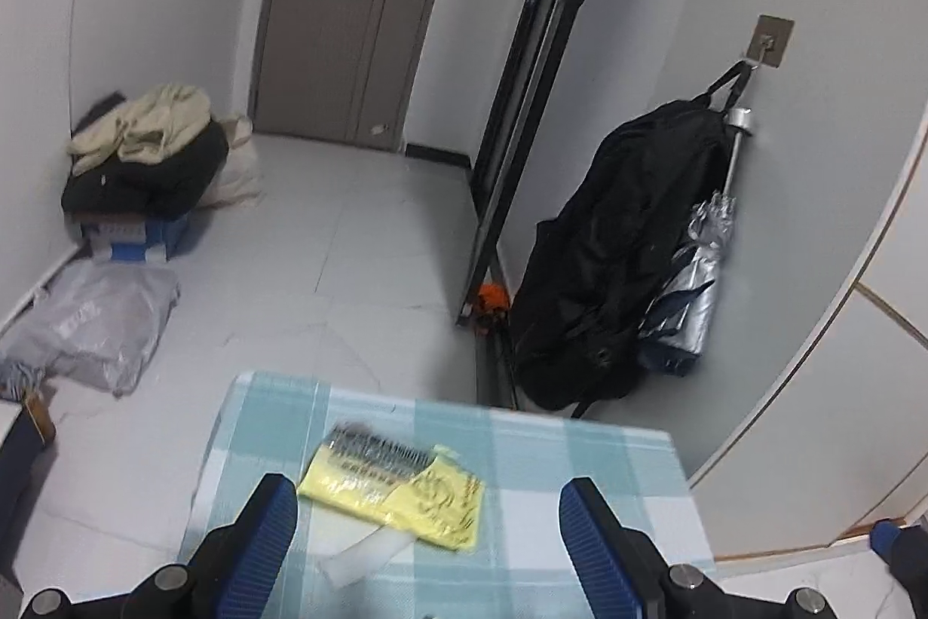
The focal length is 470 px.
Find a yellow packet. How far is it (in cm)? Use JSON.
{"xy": [378, 479], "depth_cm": 30.8}
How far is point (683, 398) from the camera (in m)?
0.506
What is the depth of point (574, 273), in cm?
51.8
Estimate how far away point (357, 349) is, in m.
1.061
